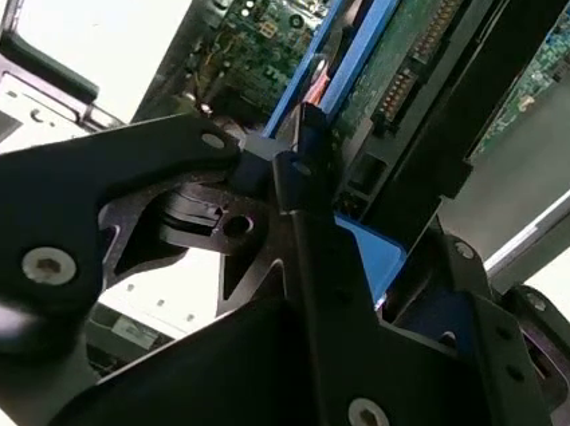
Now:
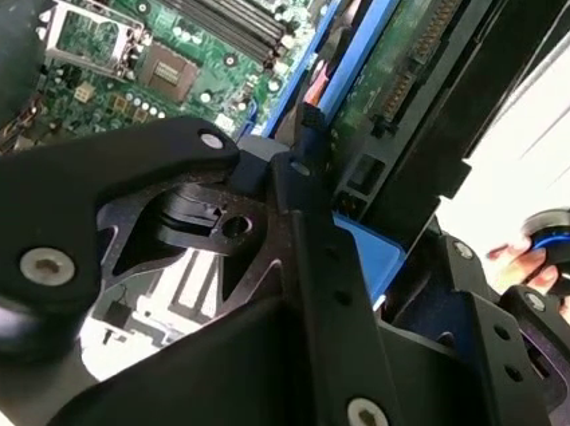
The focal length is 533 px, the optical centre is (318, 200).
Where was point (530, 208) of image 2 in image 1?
out of view
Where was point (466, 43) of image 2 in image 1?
moved
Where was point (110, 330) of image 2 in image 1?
hidden
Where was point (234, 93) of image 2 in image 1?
hidden
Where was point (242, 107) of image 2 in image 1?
hidden
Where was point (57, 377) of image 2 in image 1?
on the gripper
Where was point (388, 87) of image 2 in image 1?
moved
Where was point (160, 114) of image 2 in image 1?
hidden
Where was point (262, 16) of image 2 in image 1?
out of view
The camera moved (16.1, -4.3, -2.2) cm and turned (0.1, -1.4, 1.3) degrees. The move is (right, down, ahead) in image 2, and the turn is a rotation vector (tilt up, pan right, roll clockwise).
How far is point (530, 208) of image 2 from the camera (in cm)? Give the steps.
Same point in image 1: out of view, so can't triangulate
Depth ≈ 48.3 cm
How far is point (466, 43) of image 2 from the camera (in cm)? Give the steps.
Same point in image 1: it moved, so can't triangulate
Depth ≈ 11.3 cm
